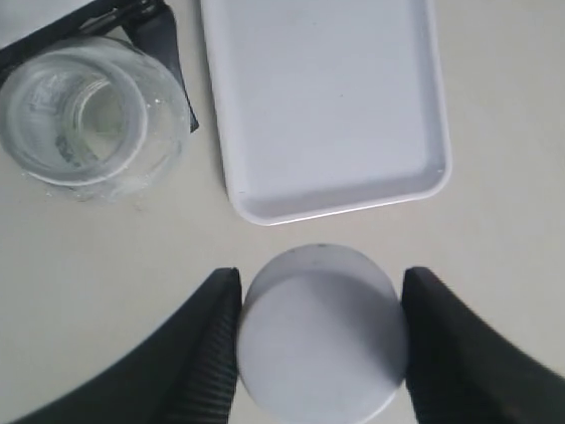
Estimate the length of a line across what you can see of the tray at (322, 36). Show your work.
Actual span ≈ 19.5 cm
Edge pixels: (213, 88), (438, 61)
Apparent span = √((438 - 213)² + (88 - 61)²) = 227 px
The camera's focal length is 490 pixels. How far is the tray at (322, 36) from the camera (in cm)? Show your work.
Depth = focal length · actual span / apparent span = 490 · 19.5 / 227 = 42.1 cm
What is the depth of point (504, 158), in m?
0.46
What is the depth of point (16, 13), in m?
0.18
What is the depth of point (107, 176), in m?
0.15
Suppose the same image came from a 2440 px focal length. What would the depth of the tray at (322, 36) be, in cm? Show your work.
Depth = focal length · actual span / apparent span = 2440 · 19.5 / 227 = 209.6 cm
